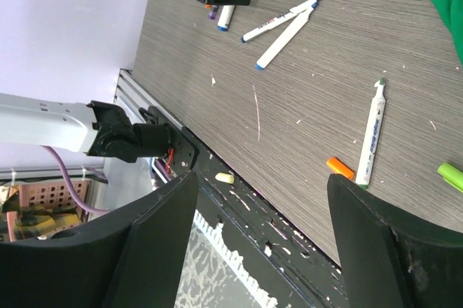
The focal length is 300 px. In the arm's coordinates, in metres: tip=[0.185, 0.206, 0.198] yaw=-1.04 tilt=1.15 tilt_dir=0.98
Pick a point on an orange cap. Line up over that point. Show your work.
Orange cap: at (335, 164)
Spot straight below the gripper: (401, 175)
Error right in the image: about -0.065 m
Error up in the image: about 0.012 m
Image right, in the arm's axes = (cos(yaw), sin(yaw)) = (cos(-1.04), sin(-1.04)) = (0.506, -0.862)
Image up, in the arm's axes = (-sin(yaw), cos(yaw)) = (0.862, 0.506)
Move = error right * image right + error up * image up = -0.065 * (0.506, -0.862) + 0.012 * (0.862, 0.506) = (-0.023, 0.062) m
Target = tip + move = (0.185, 0.206) + (-0.023, 0.062) = (0.162, 0.268) m
Distance to move = sqrt((-0.023)^2 + 0.062^2) = 0.066 m
Lined up before moving (within 0.02 m)? 0.066 >= 0.02, so no
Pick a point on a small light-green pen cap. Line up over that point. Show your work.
Small light-green pen cap: at (461, 181)
Spot straight below the gripper: (401, 175)
Error right in the image: about 0.051 m
Error up in the image: about -0.004 m
Image right, in the arm's axes = (cos(yaw), sin(yaw)) = (cos(-1.04), sin(-1.04)) = (0.506, -0.862)
Image up, in the arm's axes = (-sin(yaw), cos(yaw)) = (0.862, 0.506)
Move = error right * image right + error up * image up = 0.051 * (0.506, -0.862) + (-0.004) * (0.862, 0.506) = (0.022, -0.046) m
Target = tip + move = (0.185, 0.206) + (0.022, -0.046) = (0.207, 0.160) m
Distance to move = sqrt(0.022^2 + (-0.046)^2) = 0.051 m
Lined up before moving (within 0.02 m)? 0.051 >= 0.02, so no
